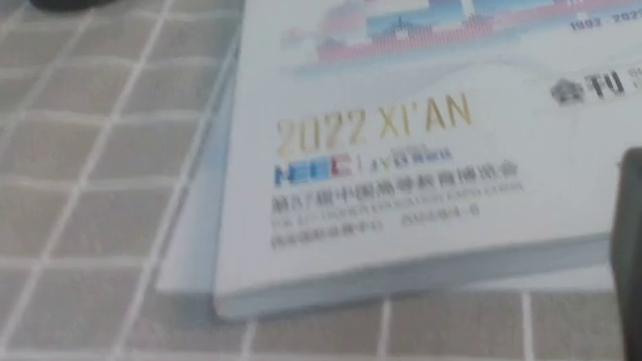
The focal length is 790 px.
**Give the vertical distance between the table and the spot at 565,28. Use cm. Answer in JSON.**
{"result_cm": 2.2}

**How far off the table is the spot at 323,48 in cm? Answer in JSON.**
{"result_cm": 1.9}

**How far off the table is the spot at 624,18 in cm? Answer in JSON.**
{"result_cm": 2.3}

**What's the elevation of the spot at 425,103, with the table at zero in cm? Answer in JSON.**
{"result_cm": 2.0}

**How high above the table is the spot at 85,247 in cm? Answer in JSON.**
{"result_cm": 0.0}

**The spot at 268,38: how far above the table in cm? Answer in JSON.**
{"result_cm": 1.9}

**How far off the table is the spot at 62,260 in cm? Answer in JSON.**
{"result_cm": 0.0}

